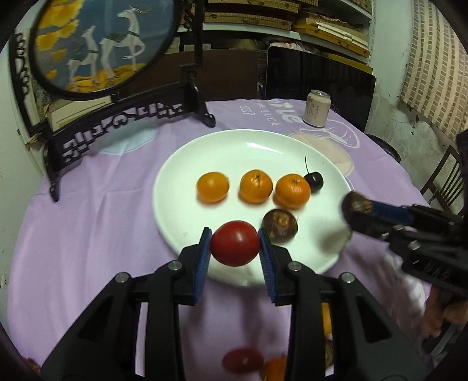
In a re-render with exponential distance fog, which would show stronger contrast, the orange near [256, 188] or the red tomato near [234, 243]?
the red tomato
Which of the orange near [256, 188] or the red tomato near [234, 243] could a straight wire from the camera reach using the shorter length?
the red tomato
